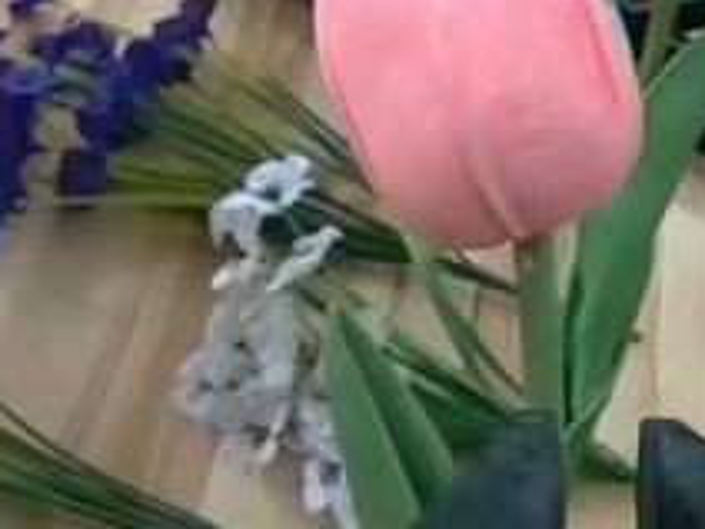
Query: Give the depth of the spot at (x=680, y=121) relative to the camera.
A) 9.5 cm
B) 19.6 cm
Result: B
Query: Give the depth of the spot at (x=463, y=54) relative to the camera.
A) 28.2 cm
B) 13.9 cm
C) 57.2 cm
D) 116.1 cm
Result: B
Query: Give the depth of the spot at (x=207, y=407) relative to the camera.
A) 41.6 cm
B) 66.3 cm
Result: A
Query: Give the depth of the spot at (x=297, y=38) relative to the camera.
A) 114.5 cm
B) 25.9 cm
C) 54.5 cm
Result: C
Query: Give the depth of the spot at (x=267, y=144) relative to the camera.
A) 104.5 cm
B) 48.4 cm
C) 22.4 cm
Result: B
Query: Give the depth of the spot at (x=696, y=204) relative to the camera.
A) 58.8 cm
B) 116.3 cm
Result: A
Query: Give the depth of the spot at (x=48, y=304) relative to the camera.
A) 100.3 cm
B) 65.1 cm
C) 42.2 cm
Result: C
